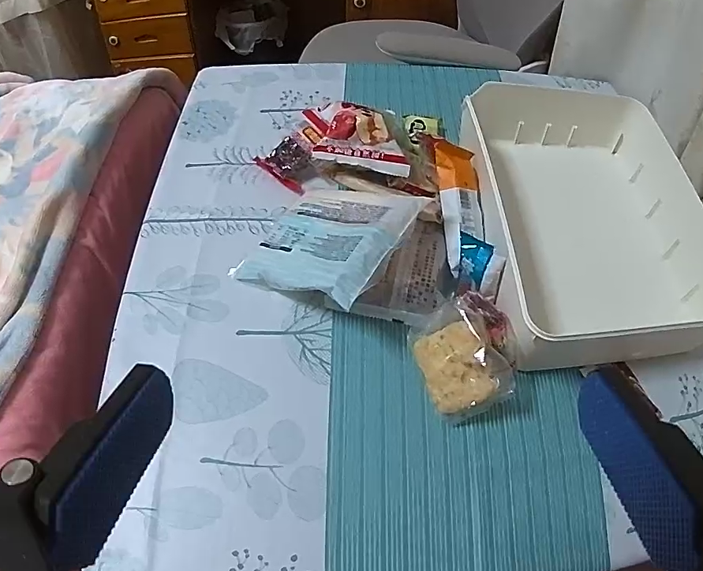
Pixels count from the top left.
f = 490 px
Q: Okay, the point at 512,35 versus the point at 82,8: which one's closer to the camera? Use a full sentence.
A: Between the point at 512,35 and the point at 82,8, the one closer to the camera is the point at 512,35.
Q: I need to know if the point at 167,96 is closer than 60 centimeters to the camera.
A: no
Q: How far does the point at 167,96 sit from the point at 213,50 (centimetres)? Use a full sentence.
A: From the point at 213,50 to the point at 167,96 it is 77.5 centimeters.
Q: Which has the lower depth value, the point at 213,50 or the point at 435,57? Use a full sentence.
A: Checking the point at 213,50 against the point at 435,57, the one with less depth is the point at 435,57.
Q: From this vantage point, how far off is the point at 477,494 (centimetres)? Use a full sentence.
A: The point at 477,494 sits 38.2 centimeters from the camera.
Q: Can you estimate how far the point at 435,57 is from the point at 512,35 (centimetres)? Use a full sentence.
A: A string stretched from the point at 512,35 to the point at 435,57 would measure 19.9 centimeters.
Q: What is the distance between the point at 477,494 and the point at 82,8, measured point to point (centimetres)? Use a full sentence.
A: In the real scene, the point at 477,494 and the point at 82,8 are separated by 173.8 centimeters, point to point.
